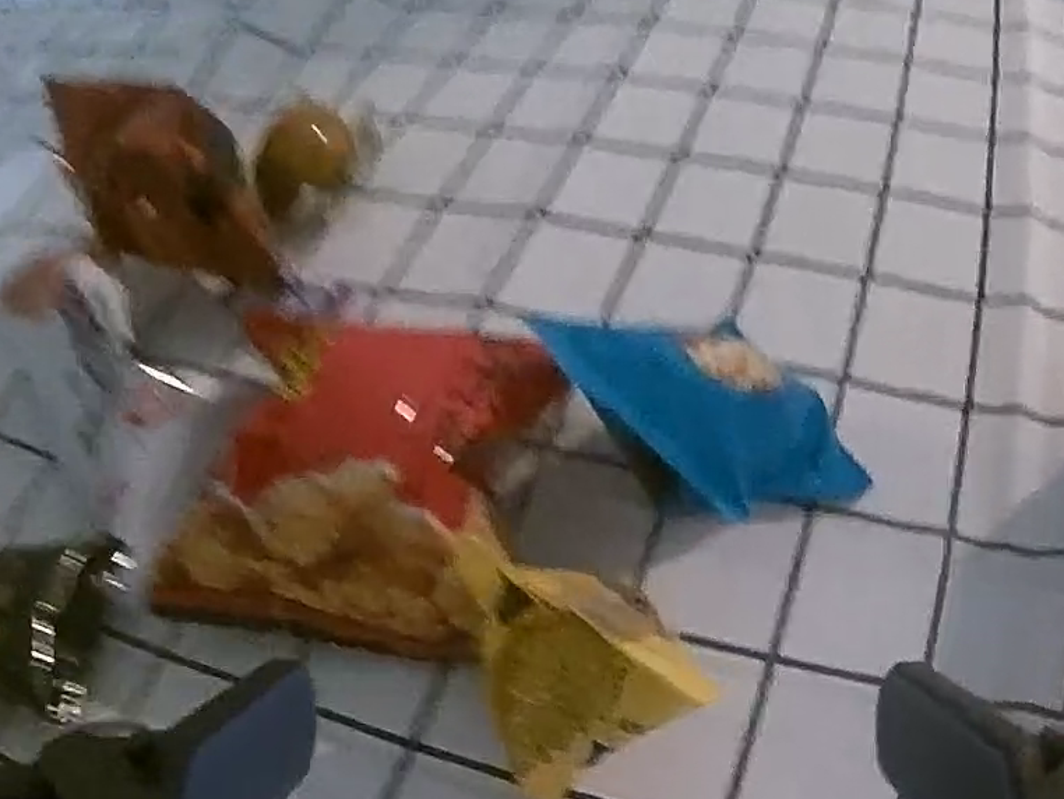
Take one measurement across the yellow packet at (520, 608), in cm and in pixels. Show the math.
True size ≈ 5.9 cm
Opposite edges: (462, 530), (623, 745)
Size in pixels = √((623 − 462)² + (745 − 530)²) = 269 px
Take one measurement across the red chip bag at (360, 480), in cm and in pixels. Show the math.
True size ≈ 7.9 cm
Opposite edges: (309, 630), (413, 330)
Size in pixels = √((413 − 309)² + (630 − 330)²) = 318 px
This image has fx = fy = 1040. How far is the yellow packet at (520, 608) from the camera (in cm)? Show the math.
Depth = focal length × true size ÷ size in pixels = 1040 × 5.9 ÷ 269 = 22.8 cm
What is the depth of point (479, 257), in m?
0.353
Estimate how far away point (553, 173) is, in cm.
38.0
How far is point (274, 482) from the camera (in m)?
0.236
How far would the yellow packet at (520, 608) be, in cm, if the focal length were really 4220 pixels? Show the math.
Depth = focal length × true size ÷ size in pixels = 4220 × 5.9 ÷ 269 = 92.6 cm
